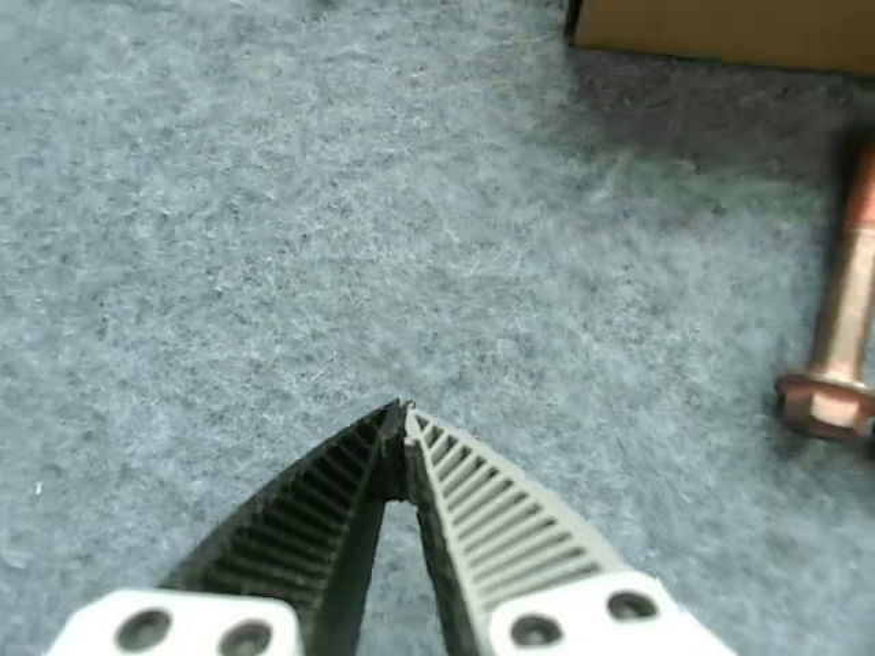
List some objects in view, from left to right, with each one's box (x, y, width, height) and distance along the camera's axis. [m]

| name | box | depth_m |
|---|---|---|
| brown cardboard box | [566, 0, 309, 75] | 0.143 |
| copper hex bolt | [775, 144, 100, 296] | 0.129 |

